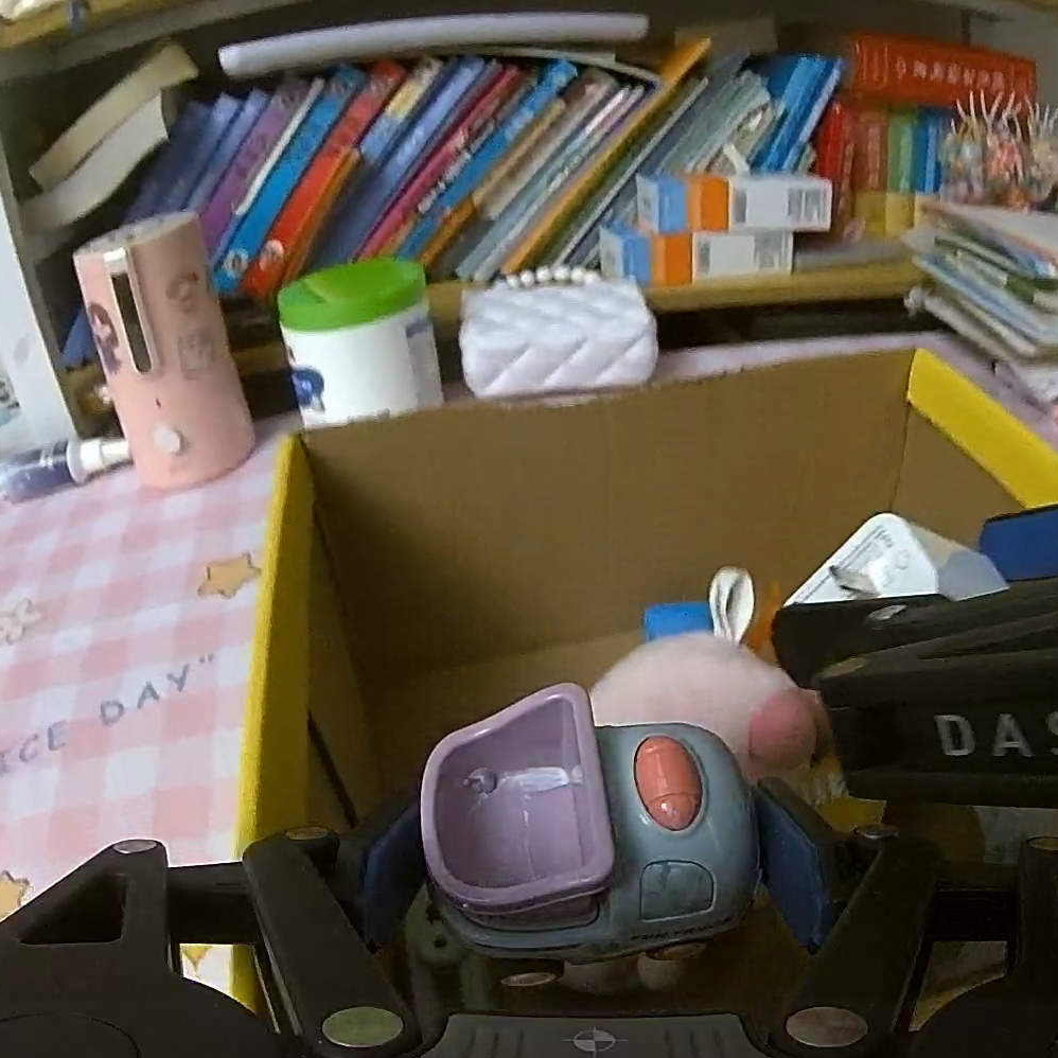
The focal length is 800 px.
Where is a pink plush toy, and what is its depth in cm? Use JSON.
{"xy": [702, 690], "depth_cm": 20.9}
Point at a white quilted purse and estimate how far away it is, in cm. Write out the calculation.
Pixel: (559, 340)
Endpoints: (459, 341), (655, 321)
Size in pixels = √((655 - 459)² + (341 - 321)²) = 197 px
Physical size ≈ 12.2 cm
Distance from the camera = focal length · physical size / size in pixels = 800 · 12.2 / 197 = 49.5 cm
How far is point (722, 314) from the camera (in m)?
0.591
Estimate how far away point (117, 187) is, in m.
0.422
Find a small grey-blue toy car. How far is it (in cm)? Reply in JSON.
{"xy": [596, 828], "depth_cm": 11.1}
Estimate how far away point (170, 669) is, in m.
0.330
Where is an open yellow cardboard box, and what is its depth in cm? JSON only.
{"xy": [278, 616], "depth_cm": 18.0}
